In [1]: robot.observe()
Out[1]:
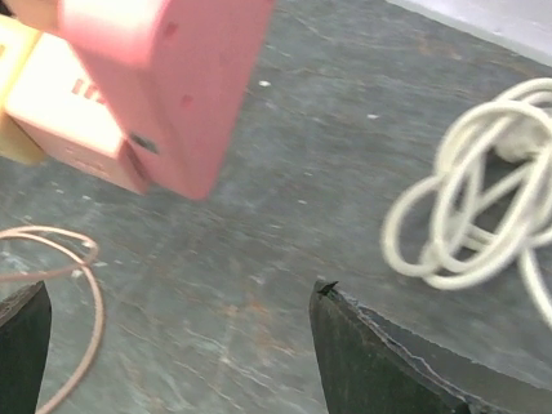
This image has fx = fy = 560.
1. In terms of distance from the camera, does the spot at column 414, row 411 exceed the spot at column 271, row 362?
nope
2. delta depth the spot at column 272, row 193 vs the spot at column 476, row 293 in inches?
around 2.5 in
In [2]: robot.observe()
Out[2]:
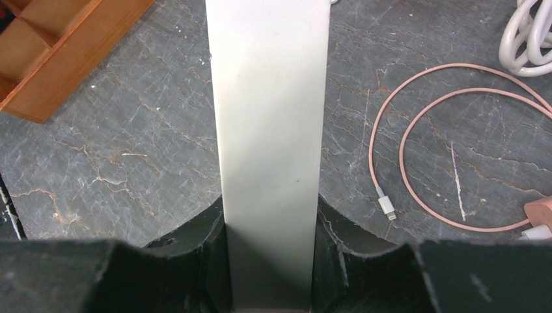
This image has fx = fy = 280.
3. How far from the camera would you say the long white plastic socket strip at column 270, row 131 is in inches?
around 3.2 in
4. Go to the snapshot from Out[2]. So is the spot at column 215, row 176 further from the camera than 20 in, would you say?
nope
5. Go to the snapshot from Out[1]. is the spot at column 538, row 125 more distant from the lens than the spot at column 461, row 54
nope
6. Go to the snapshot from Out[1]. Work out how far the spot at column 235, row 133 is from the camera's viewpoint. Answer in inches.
around 17.6 in
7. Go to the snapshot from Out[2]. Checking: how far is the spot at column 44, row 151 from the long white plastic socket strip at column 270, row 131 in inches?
around 15.3 in
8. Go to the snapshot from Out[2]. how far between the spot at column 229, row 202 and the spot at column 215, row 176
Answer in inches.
around 8.1 in
